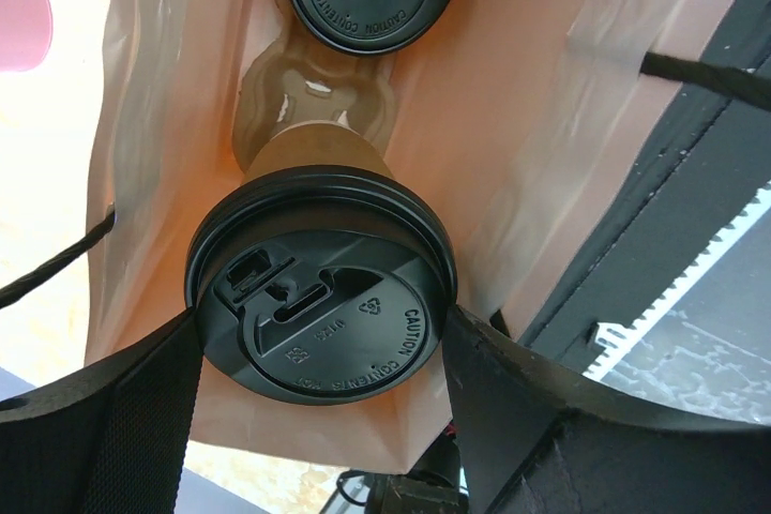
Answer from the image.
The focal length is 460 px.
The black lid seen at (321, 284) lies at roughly 5.3 inches from the camera.
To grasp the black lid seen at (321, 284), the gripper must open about 3.2 inches.
